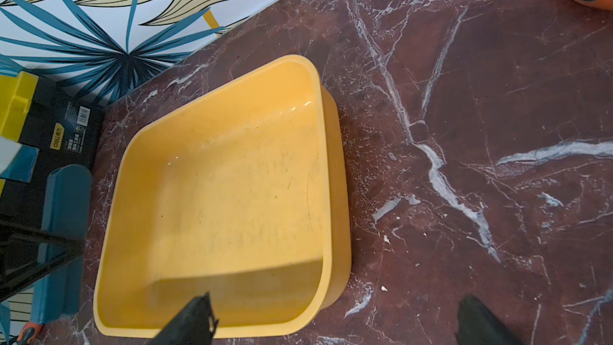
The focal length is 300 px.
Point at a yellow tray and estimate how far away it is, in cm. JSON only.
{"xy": [229, 222], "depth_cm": 39.5}
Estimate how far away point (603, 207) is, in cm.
21.9
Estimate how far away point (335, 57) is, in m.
0.394
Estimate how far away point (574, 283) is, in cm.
21.5
